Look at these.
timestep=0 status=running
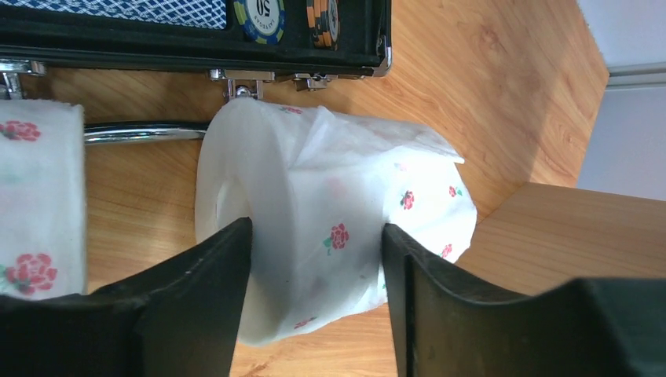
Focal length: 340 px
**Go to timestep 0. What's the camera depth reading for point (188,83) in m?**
0.184 m.

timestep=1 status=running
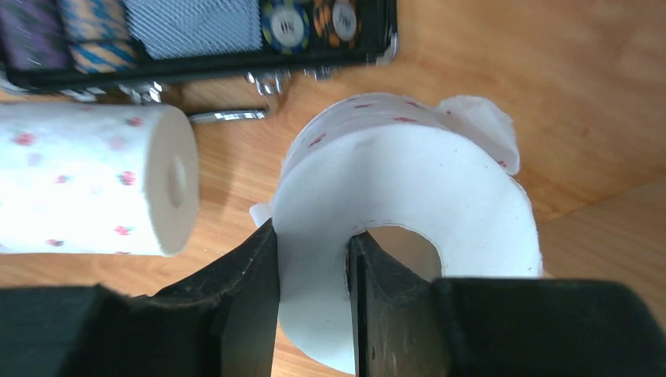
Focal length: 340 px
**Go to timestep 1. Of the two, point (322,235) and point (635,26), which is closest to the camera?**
Point (322,235).

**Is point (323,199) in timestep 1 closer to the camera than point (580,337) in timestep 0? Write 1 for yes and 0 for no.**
0

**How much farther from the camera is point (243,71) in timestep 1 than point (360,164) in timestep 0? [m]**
0.117 m.

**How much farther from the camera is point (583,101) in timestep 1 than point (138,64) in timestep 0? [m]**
0.177 m.

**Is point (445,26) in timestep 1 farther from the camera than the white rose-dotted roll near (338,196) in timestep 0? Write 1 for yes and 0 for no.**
1

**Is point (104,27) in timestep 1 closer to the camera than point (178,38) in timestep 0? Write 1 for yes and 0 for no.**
0

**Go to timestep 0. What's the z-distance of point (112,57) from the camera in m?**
0.132 m.

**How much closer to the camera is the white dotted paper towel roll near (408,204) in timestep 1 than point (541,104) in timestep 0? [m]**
0.321 m.

